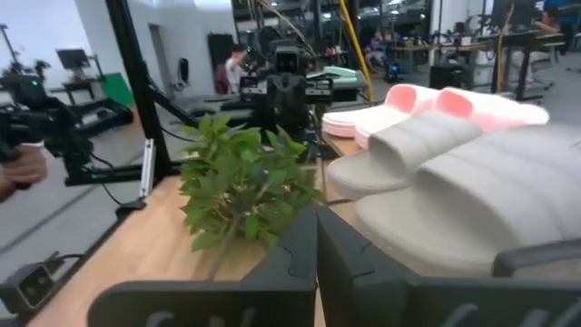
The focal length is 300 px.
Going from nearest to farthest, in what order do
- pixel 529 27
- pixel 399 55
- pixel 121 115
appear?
pixel 121 115
pixel 529 27
pixel 399 55

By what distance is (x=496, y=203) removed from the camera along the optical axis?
16.3 centimetres

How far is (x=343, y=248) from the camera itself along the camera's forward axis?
0.072m

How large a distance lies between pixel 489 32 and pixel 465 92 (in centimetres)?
507.2

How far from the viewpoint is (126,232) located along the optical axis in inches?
21.77

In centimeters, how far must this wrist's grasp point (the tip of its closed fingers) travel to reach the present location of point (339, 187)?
15.9

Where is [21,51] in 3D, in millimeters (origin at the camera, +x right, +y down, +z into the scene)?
(-4052, -1738, 4425)

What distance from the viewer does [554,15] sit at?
4.213 m

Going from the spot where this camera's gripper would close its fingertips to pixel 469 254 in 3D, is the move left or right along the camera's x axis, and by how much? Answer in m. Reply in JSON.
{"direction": "right", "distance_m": 0.092}

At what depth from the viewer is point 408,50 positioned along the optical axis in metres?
5.437

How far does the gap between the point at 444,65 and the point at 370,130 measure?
5544mm

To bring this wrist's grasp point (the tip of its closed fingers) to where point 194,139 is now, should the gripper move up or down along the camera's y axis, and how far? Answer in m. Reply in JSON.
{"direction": "up", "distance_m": 0.056}

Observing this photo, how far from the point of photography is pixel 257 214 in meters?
0.382

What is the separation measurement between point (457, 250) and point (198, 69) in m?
5.379

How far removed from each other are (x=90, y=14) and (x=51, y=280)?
5.920m

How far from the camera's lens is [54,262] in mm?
434

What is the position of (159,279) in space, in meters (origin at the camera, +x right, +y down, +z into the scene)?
(-0.187, 0.166, 0.425)

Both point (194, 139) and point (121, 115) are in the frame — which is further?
point (121, 115)

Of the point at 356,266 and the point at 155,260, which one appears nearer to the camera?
the point at 356,266

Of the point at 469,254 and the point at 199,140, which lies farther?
the point at 199,140

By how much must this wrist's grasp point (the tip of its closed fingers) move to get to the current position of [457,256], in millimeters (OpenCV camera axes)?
(85, 32, 53)

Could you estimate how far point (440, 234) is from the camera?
18.1 cm

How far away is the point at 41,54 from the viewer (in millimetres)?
4551

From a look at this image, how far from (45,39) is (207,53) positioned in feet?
8.070

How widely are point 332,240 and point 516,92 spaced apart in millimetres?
5531

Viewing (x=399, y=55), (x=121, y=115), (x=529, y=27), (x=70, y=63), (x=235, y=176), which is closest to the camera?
(x=235, y=176)

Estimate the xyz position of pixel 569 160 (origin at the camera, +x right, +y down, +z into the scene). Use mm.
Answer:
(165, -3, 170)
